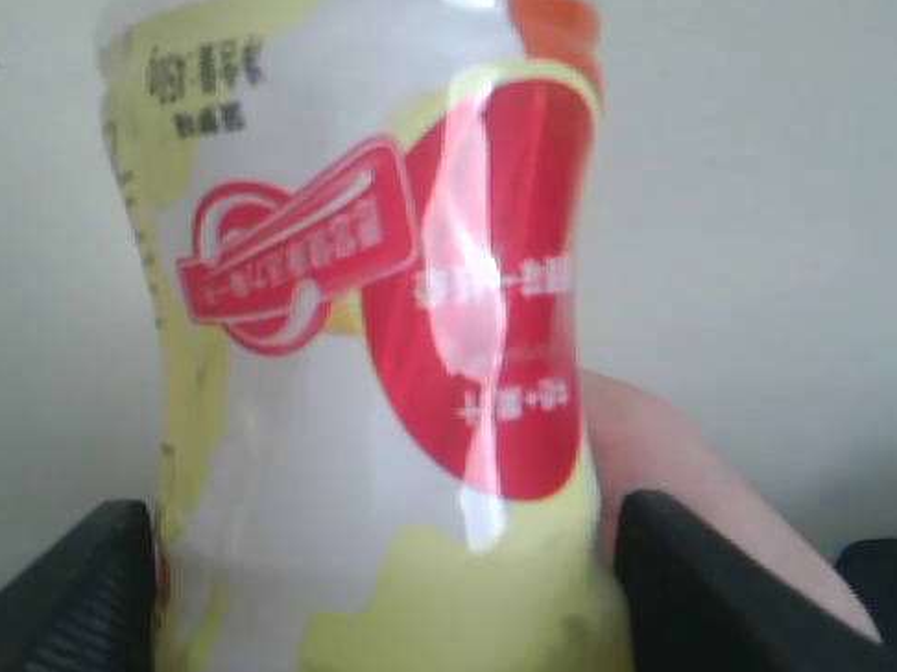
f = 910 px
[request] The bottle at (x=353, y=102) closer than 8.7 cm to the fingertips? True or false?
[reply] true
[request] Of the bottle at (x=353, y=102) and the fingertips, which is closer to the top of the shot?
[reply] the bottle at (x=353, y=102)
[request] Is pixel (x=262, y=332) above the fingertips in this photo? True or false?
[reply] true
